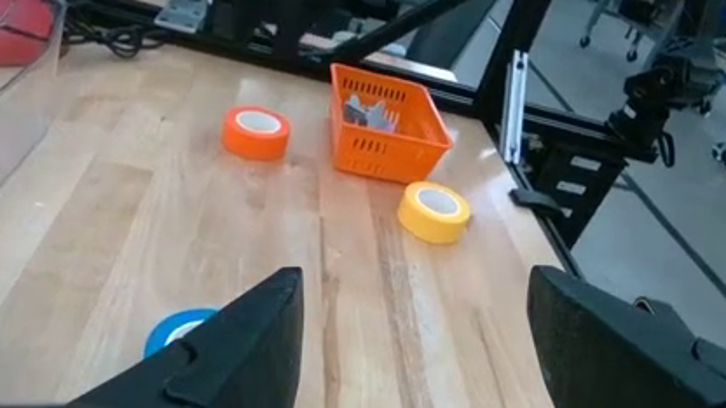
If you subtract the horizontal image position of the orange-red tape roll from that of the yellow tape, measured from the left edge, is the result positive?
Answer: yes
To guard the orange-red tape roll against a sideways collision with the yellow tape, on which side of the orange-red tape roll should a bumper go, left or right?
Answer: right
